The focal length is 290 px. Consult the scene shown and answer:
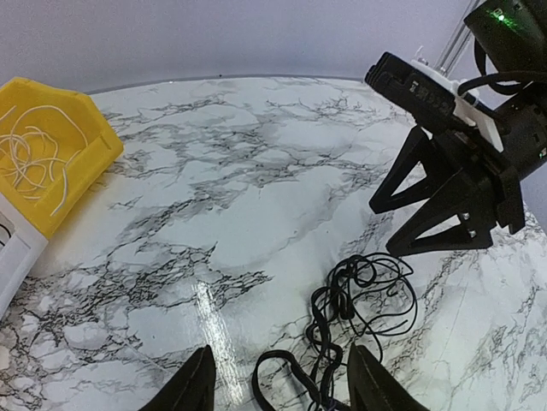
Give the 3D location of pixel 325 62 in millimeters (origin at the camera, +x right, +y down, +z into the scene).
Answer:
(88, -281, 491)

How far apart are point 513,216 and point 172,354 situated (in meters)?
0.262

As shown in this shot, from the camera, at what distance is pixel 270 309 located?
9.03 inches

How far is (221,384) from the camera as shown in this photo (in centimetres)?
18.6

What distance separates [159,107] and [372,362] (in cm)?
37.2

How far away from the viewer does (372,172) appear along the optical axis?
35.8 cm

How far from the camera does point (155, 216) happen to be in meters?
0.254

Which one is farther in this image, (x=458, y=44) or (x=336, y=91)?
(x=458, y=44)

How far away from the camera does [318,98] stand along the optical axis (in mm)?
434

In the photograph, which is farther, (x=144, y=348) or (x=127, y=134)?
(x=127, y=134)

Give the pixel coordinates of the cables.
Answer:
(363, 295)

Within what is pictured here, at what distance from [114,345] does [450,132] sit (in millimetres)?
296

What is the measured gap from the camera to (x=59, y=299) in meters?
0.186

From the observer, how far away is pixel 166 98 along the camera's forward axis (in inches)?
13.98

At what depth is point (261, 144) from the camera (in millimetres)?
341

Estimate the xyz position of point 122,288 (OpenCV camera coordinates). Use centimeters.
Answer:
(-12.8, 6.3, 20.8)

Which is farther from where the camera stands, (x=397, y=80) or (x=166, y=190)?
(x=166, y=190)

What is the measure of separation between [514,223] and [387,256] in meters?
0.148

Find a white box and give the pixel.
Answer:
[13, 248]
